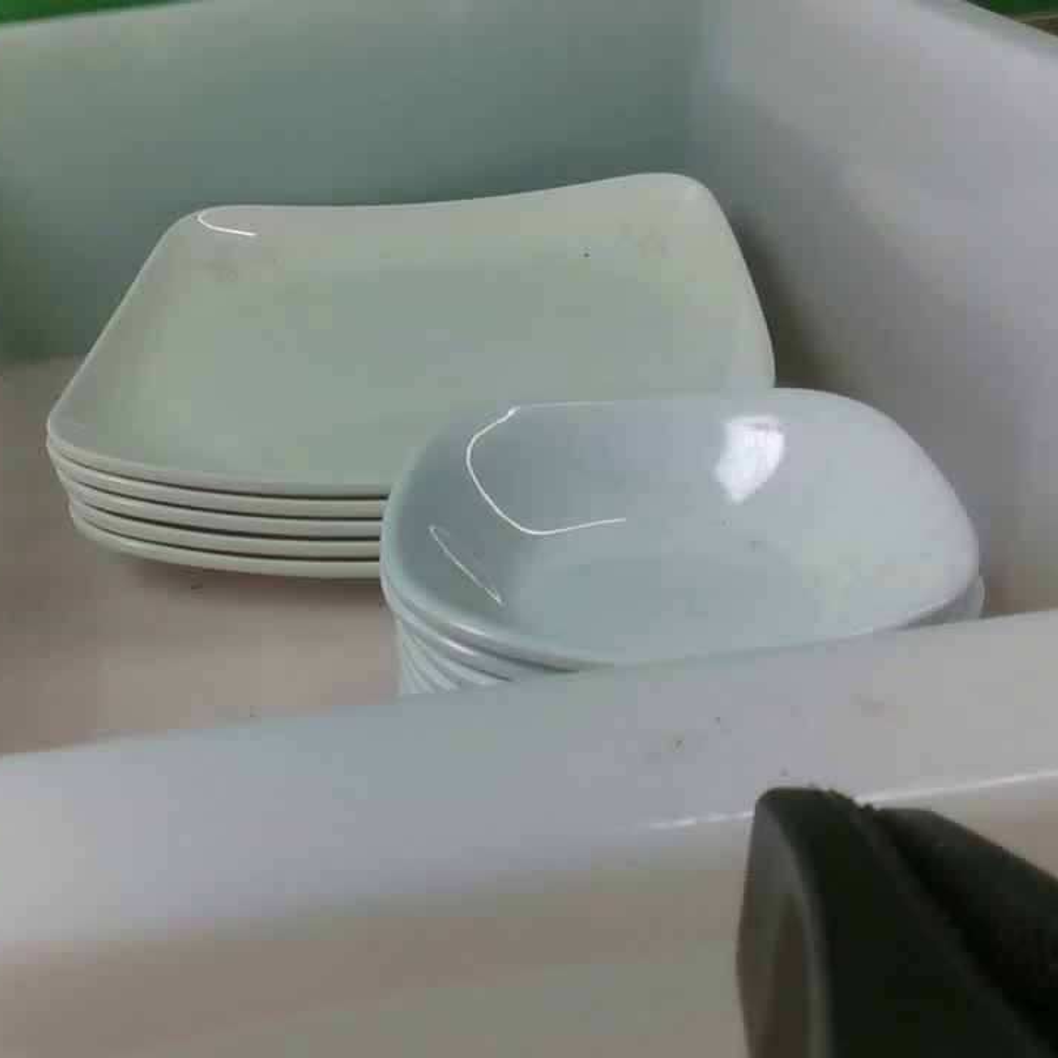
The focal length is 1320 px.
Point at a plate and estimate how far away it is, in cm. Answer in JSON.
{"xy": [319, 325], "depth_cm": 50.6}
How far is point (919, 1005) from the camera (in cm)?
8.4
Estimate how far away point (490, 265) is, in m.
0.531
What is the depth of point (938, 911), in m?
0.095
